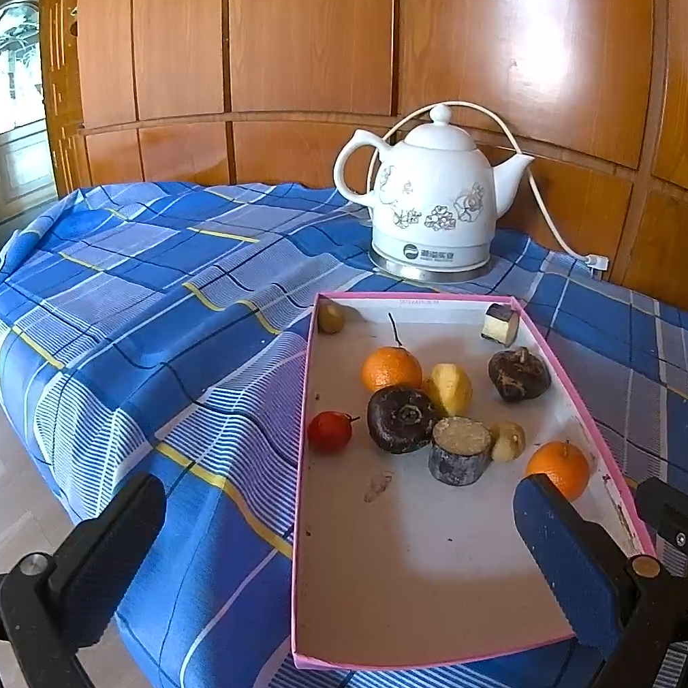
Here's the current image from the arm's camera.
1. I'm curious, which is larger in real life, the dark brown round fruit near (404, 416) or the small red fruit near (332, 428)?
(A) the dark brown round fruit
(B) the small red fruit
(A) the dark brown round fruit
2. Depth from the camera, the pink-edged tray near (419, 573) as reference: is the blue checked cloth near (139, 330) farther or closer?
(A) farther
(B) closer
(A) farther
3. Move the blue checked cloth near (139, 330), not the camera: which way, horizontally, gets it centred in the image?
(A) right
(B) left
(A) right
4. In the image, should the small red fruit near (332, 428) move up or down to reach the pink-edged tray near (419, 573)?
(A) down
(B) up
(A) down
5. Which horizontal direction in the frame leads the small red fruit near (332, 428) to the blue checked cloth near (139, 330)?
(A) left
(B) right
(A) left
